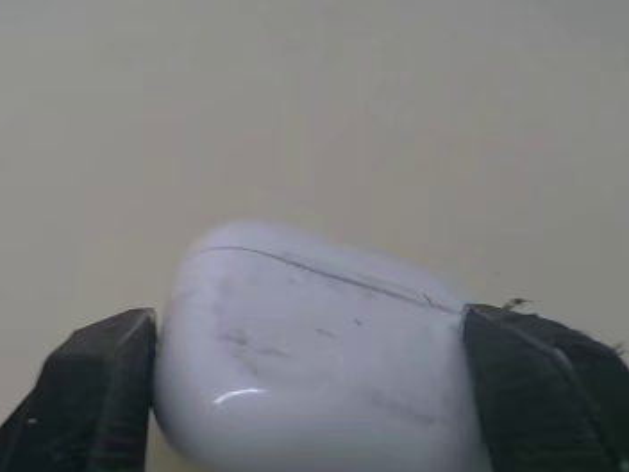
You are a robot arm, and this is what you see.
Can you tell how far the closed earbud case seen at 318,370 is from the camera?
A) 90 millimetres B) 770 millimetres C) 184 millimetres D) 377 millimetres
A)
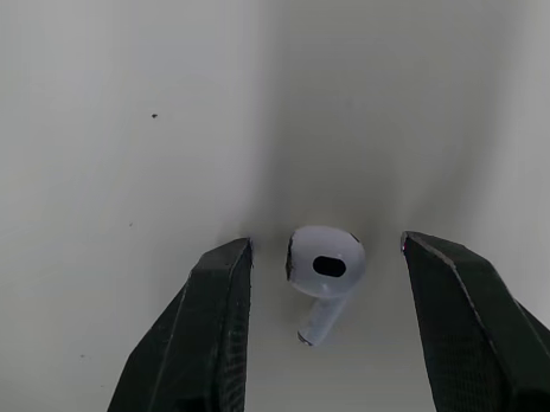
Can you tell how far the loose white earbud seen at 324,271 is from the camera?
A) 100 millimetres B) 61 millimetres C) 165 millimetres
A)
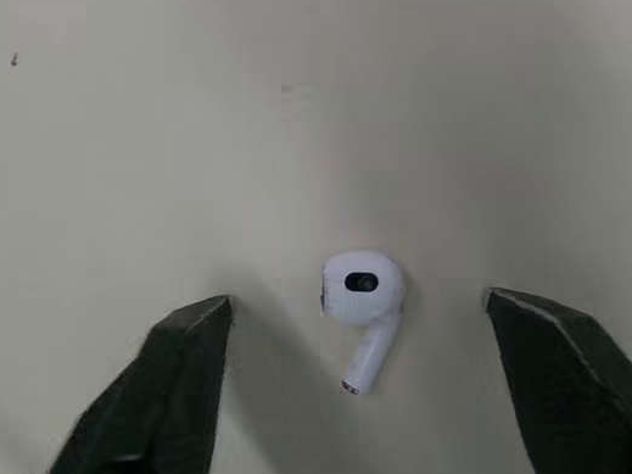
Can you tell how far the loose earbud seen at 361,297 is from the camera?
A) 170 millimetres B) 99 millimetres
B)
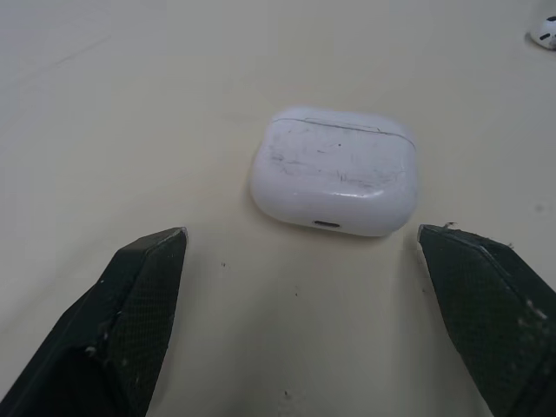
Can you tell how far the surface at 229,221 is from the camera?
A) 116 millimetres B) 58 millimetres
A)
